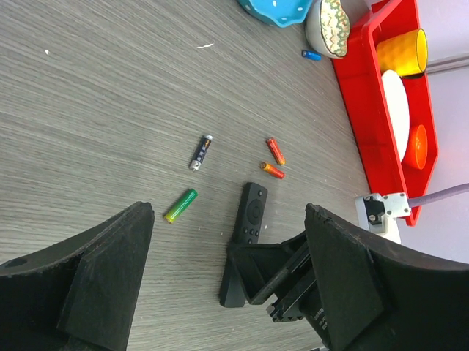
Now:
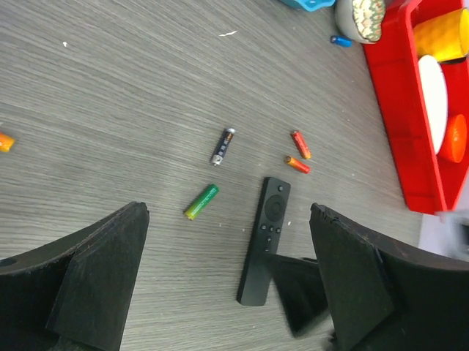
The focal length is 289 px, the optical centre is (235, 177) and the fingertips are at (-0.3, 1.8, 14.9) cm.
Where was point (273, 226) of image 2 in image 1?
[253, 229]
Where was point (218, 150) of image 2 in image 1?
[197, 156]
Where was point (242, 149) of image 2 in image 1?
[220, 155]
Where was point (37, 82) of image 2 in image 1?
[19, 87]
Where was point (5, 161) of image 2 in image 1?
out of view
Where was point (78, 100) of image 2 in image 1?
[59, 106]
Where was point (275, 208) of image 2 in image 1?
[256, 212]
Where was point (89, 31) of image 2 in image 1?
[70, 40]
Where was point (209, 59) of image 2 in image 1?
[187, 69]
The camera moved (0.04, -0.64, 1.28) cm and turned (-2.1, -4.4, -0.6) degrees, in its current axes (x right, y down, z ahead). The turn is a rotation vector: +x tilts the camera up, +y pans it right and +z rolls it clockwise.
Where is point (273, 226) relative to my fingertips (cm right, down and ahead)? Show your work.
In image 1: (253, 229)
Lens distortion: small
Without the rotation = (253, 229) rotated by (2.1, 4.4, 0.6) degrees = (275, 219)
Shift in y = 219 - 226 = -7 px, too small to triangulate
Estimated depth: about 33.9 cm
Right of the camera = (x - centre x) * depth / focal length = (273 - 235) * 33.9 / 289 = 4.5 cm
Down from the camera = (y - centre y) * depth / focal length = (226 - 177) * 33.9 / 289 = 5.7 cm
From the fingertips = (right, down, depth) - fingertips = (4.5, 5.7, 33.9) - (-0.3, 1.8, 14.9) = (4.8, 3.9, 19.0) cm
Between the fingers? no
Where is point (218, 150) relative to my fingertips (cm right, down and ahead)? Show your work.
In image 1: (197, 156)
Lens distortion: small
Without the rotation = (197, 156) rotated by (2.1, 4.4, 0.6) degrees = (220, 145)
Shift in y = 145 - 150 = -5 px, too small to triangulate
Estimated depth: about 29.2 cm
Right of the camera = (x - centre x) * depth / focal length = (218 - 235) * 29.2 / 289 = -1.7 cm
Down from the camera = (y - centre y) * depth / focal length = (150 - 177) * 29.2 / 289 = -2.7 cm
From the fingertips = (right, down, depth) - fingertips = (-1.7, -2.7, 29.2) - (-0.3, 1.8, 14.9) = (-1.4, -4.5, 14.3) cm
Between the fingers? no
